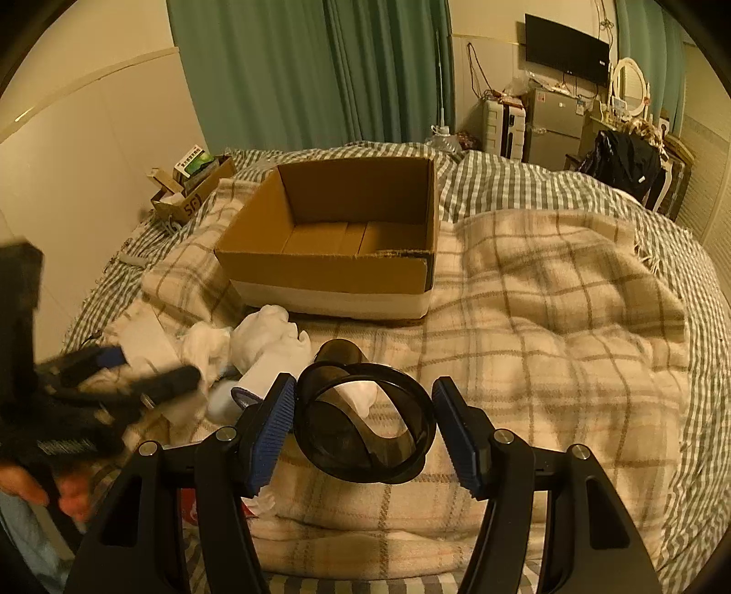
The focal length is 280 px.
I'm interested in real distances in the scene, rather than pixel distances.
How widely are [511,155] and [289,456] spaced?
205.8cm

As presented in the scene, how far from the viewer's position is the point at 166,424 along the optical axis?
0.699ft

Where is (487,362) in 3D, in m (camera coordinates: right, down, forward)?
(0.096, 0.044, 0.203)

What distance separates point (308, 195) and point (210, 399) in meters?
0.304

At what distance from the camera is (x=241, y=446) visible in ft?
0.227

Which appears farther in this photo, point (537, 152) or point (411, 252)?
point (537, 152)

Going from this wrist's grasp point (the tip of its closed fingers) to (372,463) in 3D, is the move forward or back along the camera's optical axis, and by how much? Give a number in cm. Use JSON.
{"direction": "back", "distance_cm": 2.2}

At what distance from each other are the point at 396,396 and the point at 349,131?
98.50 inches

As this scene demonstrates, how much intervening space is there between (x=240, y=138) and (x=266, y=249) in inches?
40.52

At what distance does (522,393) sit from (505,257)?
18.5cm

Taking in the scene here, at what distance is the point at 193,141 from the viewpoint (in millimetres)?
710

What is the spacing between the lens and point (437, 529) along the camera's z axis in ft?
0.431

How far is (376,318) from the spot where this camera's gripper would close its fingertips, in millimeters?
162

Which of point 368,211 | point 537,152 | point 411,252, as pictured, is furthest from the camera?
point 537,152

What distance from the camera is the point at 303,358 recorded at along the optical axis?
22.8cm

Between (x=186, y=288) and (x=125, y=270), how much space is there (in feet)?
1.328

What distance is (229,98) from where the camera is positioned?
2.791ft

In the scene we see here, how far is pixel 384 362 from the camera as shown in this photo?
0.846 ft

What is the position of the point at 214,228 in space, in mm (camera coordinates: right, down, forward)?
(-229, -119, 374)

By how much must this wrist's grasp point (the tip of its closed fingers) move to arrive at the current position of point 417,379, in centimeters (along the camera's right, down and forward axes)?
(4.1, 2.2, 9.1)

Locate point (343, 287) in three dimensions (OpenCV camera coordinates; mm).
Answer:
(-20, -18, 257)

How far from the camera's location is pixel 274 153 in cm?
70.4

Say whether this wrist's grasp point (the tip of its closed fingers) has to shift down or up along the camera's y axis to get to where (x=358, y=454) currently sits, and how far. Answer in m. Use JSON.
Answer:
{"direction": "down", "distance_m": 0.027}

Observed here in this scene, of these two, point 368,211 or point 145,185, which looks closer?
point 368,211

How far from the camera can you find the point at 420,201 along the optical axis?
36.7cm

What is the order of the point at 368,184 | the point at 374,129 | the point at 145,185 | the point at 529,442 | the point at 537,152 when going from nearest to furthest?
the point at 529,442, the point at 368,184, the point at 145,185, the point at 537,152, the point at 374,129
